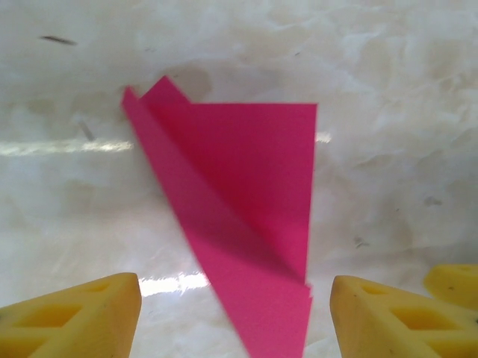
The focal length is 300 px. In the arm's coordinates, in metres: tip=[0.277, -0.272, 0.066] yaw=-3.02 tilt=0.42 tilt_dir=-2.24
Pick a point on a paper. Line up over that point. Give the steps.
Paper: at (233, 164)
Going straight down, the gripper lands at: (206, 238)
Offset right in the image ≈ 0.012 m
Offset up in the image ≈ 0.035 m
Image right, in the arm's axes = (cos(yaw), sin(yaw)) = (cos(-3.02), sin(-3.02)) = (-0.993, -0.121)
Image up, in the arm's axes = (-sin(yaw), cos(yaw)) = (0.121, -0.993)
Move = offset right * image right + offset up * image up = 0.012 * (-0.993, -0.121) + 0.035 * (0.121, -0.993) = (-0.008, -0.036) m
Goal = tip + move = (0.277, -0.272) + (-0.008, -0.036) = (0.269, -0.308) m
Length of the move = sqrt((-0.008)^2 + (-0.036)^2) = 0.037 m
Lined up already (within 0.02 m)? 0.037 >= 0.02, so no
